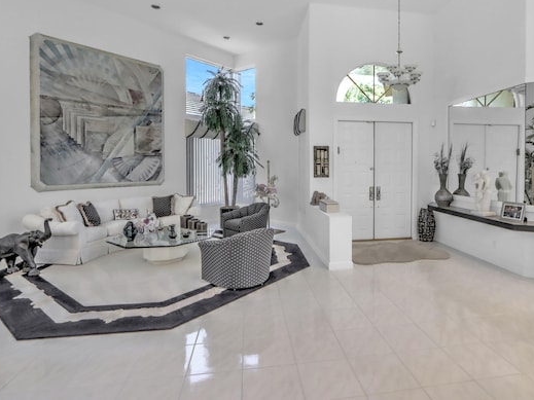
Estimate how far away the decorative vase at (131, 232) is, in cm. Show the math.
Edges: (130, 220), (130, 241)
Real size ≈ 31.2 cm
Size in pixels = 241 - 220 = 21 px
Focal length ≈ 350 px
Depth = focal length * real size / size in pixels = 350 * 31.2 / 21 = 520.0 cm
